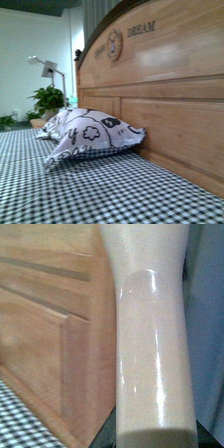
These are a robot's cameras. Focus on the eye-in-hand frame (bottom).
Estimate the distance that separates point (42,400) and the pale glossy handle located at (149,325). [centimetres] ~52.8 centimetres
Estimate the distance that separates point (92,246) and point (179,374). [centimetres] ~33.8 centimetres
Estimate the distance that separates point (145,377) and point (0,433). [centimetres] ~51.8 centimetres
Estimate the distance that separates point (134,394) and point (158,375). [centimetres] ~0.9 centimetres
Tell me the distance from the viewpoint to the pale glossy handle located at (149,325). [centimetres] ~8.2 centimetres
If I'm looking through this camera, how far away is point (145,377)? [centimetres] ~7.5 centimetres
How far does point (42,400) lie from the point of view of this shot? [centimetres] ~56.4 centimetres
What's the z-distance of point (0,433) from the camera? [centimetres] ~50.6 centimetres
